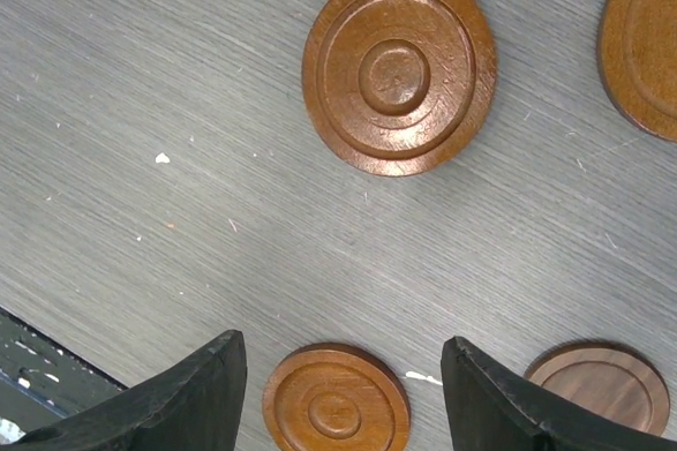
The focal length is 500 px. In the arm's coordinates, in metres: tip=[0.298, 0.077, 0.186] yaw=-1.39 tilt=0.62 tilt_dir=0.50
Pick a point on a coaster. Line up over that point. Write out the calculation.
Coaster: pixel (336, 408)
Where the gripper would land: (407, 233)
Gap right in the picture ≈ -0.048 m
Gap up in the picture ≈ -0.131 m
Picture right, in the arm's axes = (cos(yaw), sin(yaw)) = (cos(-1.39), sin(-1.39)) = (0.180, -0.984)
Picture up, in the arm's axes = (-sin(yaw), cos(yaw)) = (0.984, 0.180)
Move = gap right · picture right + gap up · picture up = -0.048 · (0.180, -0.984) + (-0.131) · (0.984, 0.180) = (-0.138, 0.024) m
New position = tip + move = (0.298, 0.077) + (-0.138, 0.024) = (0.160, 0.101) m
Length of the move = √((-0.138)² + 0.024²) = 0.140 m
Already lined up (within 0.02 m)? 0.140 ≥ 0.02, so no
